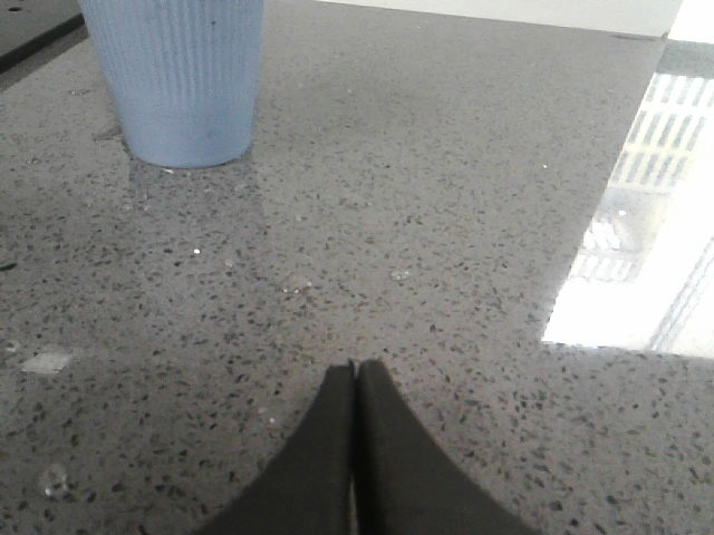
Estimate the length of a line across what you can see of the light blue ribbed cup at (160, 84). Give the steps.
Actual size ≈ 6.1 cm
Endpoints: (107, 84), (257, 84)
Size in pixels = 257 - 107 = 150 px
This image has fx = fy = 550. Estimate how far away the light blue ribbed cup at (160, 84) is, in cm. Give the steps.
Depth = focal length × actual size / size in pixels = 550 × 6.1 / 150 = 22.4 cm
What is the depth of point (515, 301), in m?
0.207
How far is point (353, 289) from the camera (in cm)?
20.0
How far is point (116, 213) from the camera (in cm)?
21.6
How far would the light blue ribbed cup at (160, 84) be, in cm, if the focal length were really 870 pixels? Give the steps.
Depth = focal length × actual size / size in pixels = 870 × 6.1 / 150 = 35.4 cm
